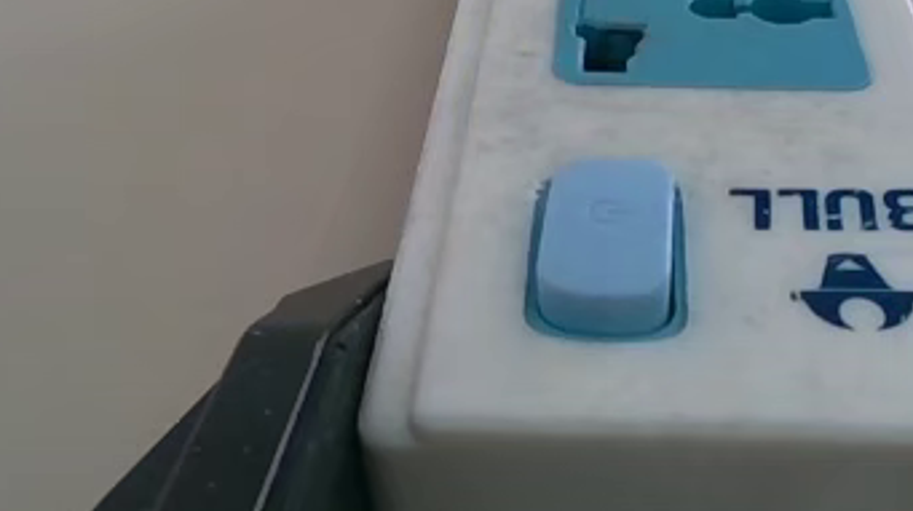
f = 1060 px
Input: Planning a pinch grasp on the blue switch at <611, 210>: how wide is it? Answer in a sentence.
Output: I'd say 11 millimetres.
